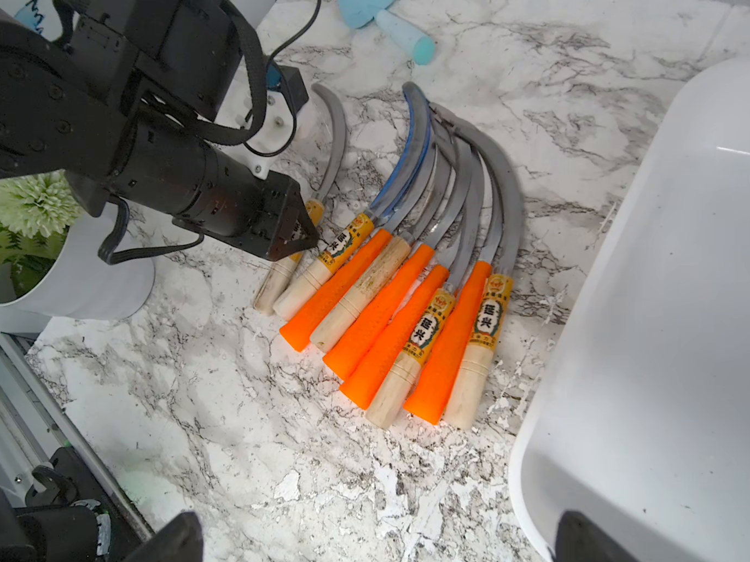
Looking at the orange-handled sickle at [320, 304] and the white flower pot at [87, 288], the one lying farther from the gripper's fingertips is the white flower pot.
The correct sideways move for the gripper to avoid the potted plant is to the right.
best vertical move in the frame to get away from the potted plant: down
